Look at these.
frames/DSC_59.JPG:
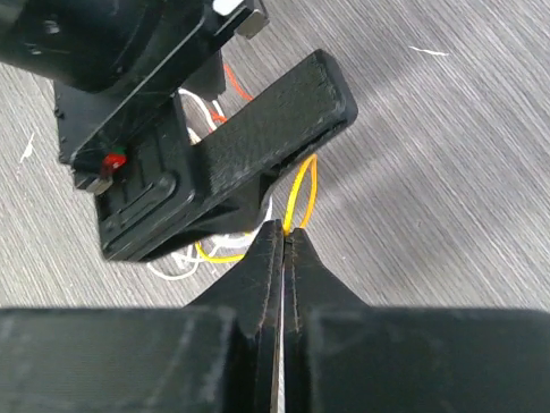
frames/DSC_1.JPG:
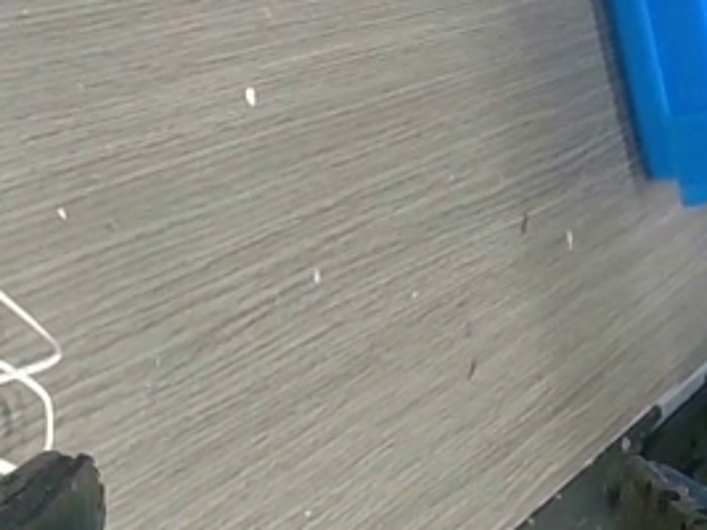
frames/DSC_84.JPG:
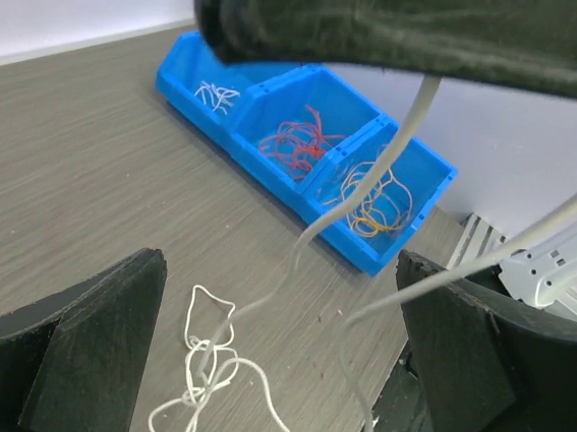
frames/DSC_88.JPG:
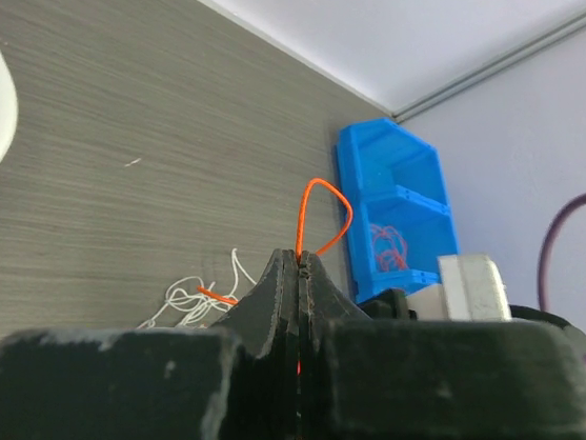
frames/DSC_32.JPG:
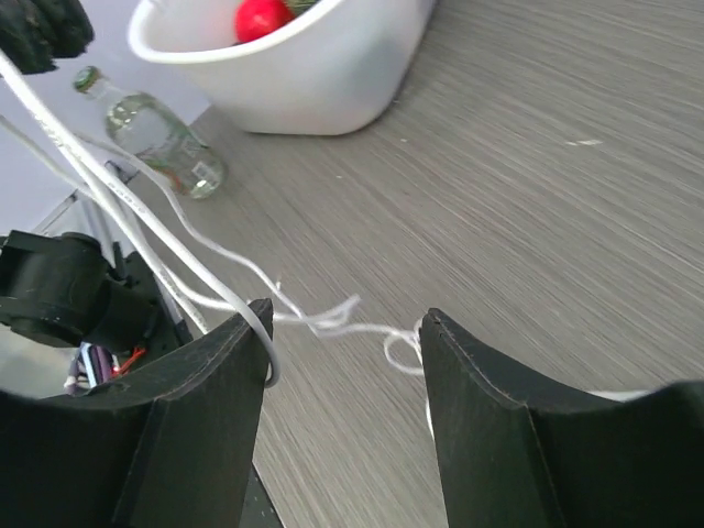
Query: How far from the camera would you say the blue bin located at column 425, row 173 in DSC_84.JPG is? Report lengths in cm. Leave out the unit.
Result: 68.2
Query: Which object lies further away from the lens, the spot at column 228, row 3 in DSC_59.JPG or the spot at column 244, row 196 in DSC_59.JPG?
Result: spot at column 244, row 196 in DSC_59.JPG
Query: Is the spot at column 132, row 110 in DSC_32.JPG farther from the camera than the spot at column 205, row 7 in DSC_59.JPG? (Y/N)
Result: Y
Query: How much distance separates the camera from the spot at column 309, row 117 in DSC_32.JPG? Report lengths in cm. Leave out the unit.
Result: 42.4
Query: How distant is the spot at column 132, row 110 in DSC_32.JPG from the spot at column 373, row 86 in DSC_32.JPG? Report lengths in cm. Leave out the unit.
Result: 23.3
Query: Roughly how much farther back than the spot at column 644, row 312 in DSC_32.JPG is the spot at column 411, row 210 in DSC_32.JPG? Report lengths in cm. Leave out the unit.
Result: 10.7
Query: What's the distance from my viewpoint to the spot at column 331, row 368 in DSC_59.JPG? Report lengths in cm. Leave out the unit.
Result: 3.3
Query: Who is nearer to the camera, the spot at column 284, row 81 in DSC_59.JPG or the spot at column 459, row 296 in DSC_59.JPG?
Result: spot at column 284, row 81 in DSC_59.JPG
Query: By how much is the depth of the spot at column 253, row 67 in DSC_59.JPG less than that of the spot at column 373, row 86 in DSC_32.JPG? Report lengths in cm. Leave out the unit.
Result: 10.2
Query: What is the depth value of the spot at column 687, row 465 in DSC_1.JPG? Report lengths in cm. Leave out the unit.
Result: 50.3
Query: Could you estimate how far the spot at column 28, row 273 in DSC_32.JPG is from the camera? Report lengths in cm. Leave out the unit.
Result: 33.2
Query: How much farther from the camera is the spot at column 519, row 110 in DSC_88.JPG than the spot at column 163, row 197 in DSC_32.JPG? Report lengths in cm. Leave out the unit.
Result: 34.2
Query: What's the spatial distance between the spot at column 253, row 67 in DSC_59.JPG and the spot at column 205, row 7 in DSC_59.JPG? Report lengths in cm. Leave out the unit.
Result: 19.3
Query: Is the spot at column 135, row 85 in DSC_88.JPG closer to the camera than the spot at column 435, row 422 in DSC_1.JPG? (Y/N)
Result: N
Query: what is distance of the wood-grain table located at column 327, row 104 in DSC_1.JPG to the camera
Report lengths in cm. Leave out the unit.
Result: 36.1
